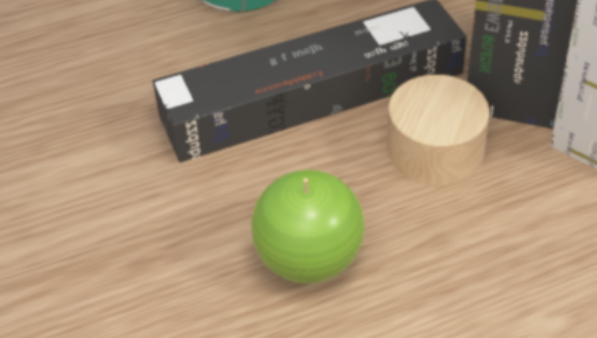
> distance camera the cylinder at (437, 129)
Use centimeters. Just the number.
64.7
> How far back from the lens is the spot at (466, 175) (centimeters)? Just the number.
66.7
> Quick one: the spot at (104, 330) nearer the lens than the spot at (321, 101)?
Yes.
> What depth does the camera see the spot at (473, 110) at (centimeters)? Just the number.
65.7
